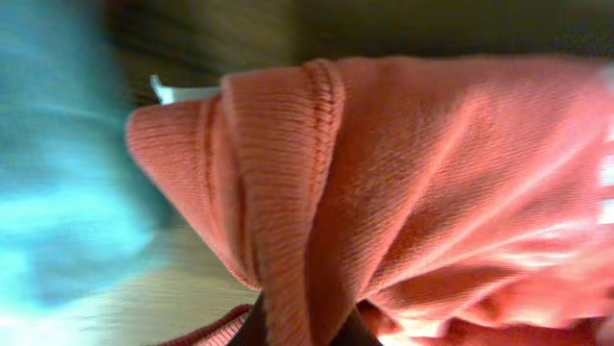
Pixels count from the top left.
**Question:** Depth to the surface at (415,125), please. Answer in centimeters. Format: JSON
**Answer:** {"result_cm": 9.7}

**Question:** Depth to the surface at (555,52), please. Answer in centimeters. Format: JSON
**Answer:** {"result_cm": 12.0}

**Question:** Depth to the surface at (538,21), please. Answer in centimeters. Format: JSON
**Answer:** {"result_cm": 11.3}

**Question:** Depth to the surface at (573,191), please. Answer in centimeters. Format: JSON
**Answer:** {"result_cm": 13.3}

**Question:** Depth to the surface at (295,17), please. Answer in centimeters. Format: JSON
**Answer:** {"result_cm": 10.3}

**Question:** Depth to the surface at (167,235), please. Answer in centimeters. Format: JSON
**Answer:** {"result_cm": 14.0}

